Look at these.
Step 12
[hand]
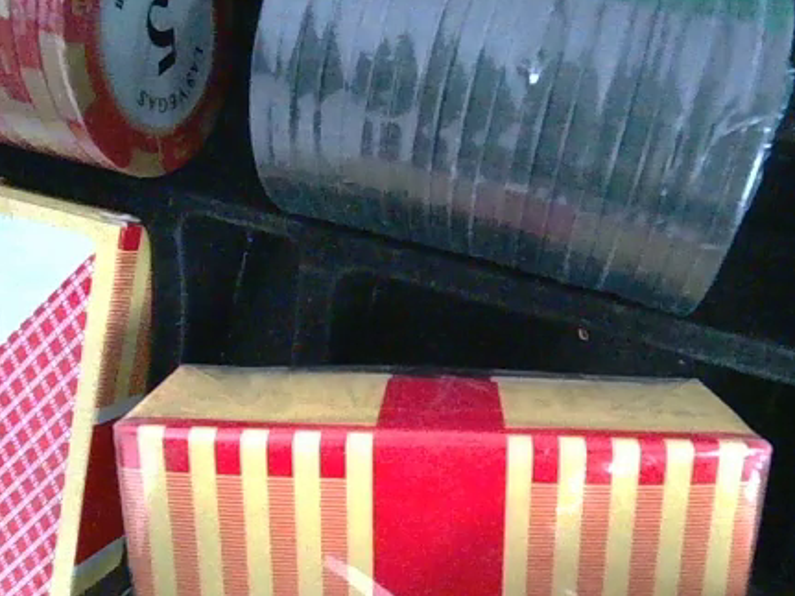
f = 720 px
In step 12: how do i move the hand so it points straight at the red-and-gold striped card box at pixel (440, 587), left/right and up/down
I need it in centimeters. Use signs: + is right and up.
(+0.0, +1.8)

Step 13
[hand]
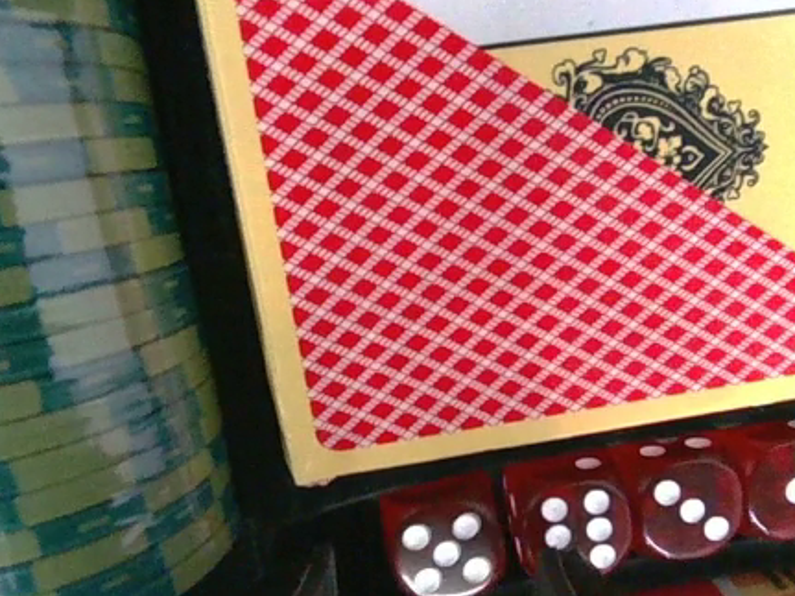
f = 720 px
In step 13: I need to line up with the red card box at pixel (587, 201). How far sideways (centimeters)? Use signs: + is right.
+1.7

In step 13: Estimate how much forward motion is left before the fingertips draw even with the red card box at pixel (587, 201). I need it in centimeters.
0.8

